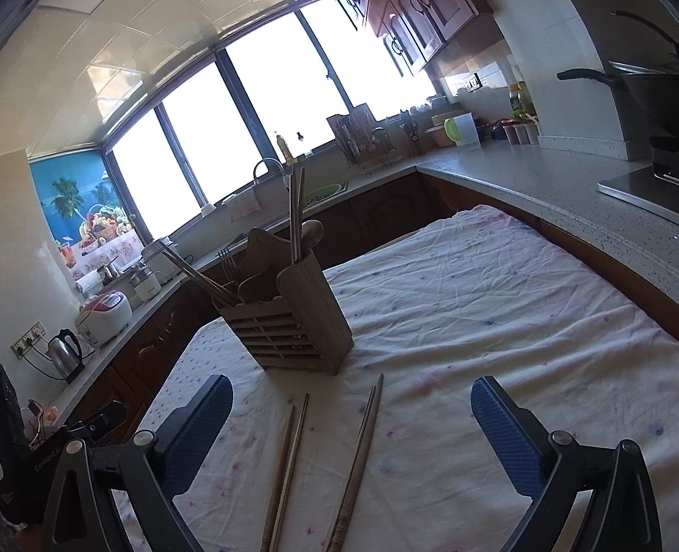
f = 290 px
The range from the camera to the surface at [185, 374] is 51 centimetres.
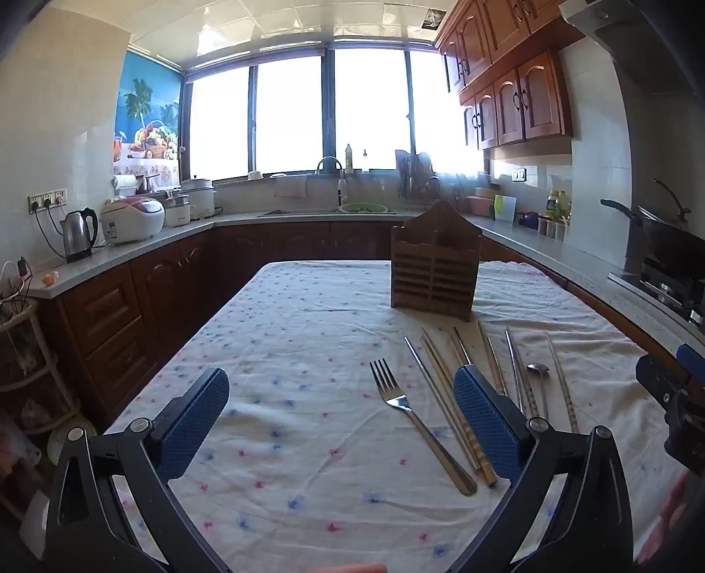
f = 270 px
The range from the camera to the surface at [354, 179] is 184 centimetres.
